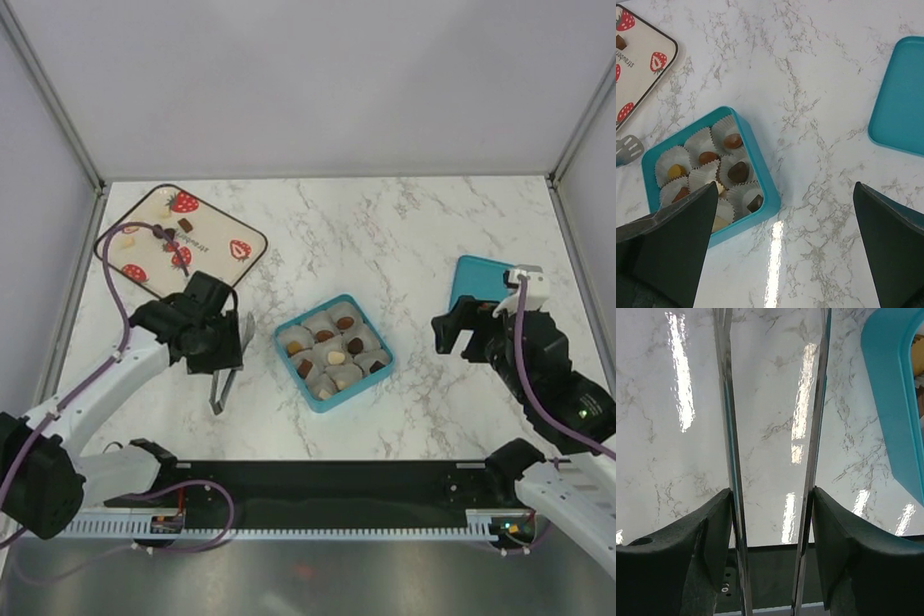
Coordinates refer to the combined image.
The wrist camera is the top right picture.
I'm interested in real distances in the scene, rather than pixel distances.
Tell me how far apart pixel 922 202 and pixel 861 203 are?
0.779ft

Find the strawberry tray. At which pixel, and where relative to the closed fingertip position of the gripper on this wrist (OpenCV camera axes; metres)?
(641, 48), offset (-0.315, -0.275, 0.471)

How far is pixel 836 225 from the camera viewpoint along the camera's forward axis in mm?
344

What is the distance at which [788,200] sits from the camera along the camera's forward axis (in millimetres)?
380

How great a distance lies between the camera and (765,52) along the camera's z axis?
19.01 inches

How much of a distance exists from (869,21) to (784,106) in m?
0.208

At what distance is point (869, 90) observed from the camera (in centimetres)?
38.4

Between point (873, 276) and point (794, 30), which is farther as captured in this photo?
point (794, 30)

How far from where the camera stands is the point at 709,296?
1.250 ft

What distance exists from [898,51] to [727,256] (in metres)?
0.419

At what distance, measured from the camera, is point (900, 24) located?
15.66 inches

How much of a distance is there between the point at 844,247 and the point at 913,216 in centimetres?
26.8

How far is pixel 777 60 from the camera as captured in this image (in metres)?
0.467

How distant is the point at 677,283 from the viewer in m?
0.099

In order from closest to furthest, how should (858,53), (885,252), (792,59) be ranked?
(885,252)
(858,53)
(792,59)

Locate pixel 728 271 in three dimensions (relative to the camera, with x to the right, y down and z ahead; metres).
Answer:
(-0.062, 0.177, 0.381)

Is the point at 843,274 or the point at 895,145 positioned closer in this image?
the point at 843,274

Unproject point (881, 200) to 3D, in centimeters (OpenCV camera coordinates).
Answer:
(5.0, 2.1, 10.9)
